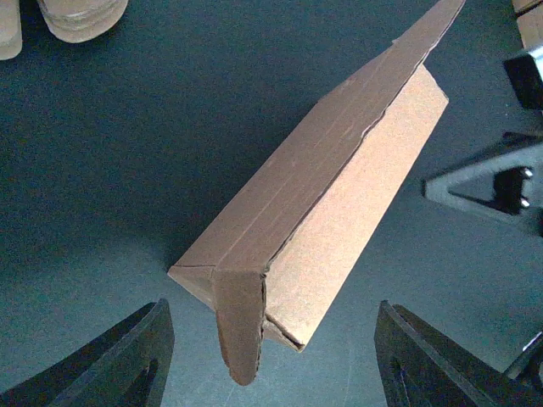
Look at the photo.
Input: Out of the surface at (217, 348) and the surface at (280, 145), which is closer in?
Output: The surface at (217, 348)
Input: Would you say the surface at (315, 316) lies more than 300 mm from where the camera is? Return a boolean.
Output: False
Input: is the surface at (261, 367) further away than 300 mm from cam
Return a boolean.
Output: False
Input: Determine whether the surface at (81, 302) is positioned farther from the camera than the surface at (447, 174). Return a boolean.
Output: False
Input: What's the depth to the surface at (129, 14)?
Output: Approximately 219 mm
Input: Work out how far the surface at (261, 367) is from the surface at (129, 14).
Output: Approximately 252 mm
